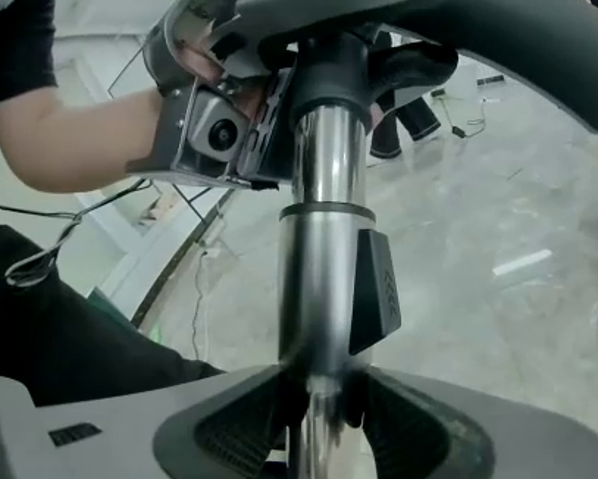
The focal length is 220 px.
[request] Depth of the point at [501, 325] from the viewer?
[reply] ~17.4in
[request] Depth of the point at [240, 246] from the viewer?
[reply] ~66.5in
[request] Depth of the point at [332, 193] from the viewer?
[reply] ~4.0in
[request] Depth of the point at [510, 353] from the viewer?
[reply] ~14.9in
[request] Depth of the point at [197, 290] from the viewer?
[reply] ~59.8in
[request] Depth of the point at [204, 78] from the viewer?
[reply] ~4.2in
